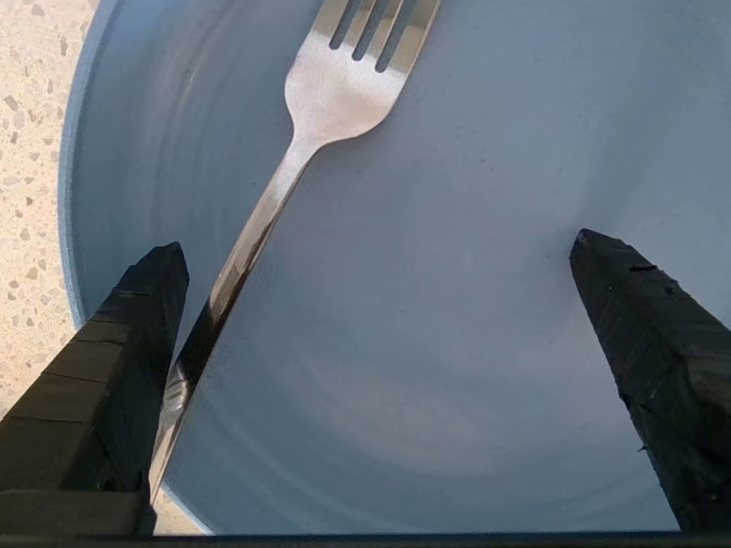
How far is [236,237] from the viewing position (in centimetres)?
12.5

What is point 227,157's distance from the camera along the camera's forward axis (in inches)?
4.76

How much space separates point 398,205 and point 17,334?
0.119 meters

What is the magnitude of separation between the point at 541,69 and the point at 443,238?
45 millimetres

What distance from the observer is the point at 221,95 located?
0.116 metres

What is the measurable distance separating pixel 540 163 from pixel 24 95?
134 millimetres

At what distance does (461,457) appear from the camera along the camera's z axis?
5.46 inches

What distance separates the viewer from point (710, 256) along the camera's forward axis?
0.128 m

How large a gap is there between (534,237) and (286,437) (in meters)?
0.083

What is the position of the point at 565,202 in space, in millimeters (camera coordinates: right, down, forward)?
(48, -18, 125)

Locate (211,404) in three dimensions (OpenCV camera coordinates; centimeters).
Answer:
(-4.0, 3.4, 12.5)

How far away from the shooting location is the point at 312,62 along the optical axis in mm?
115

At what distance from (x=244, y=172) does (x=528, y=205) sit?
0.071 metres

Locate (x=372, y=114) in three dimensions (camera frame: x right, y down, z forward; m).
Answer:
(0.001, -0.038, 0.117)

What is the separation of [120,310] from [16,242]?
2.87 inches

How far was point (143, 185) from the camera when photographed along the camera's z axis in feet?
0.383

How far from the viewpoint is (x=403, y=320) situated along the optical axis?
0.431ft

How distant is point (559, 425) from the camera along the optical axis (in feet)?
0.451
